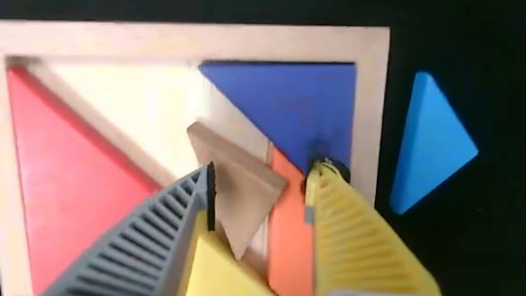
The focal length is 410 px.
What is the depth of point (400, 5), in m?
0.119
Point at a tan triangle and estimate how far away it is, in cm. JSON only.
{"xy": [237, 198], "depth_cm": 12.7}
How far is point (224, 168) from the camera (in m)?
0.125
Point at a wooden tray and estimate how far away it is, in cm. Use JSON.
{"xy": [173, 39], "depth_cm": 11.6}
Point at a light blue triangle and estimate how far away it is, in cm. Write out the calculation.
Pixel: (431, 139)
Edge pixels: (401, 141), (476, 156)
Apparent span = sqrt((476 - 401)^2 + (156 - 141)^2) = 76 px
Actual span ≈ 2.4 cm
Depth = focal length * actual span / apparent span = 410 * 2.4 / 76 = 12.9 cm
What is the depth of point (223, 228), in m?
0.137
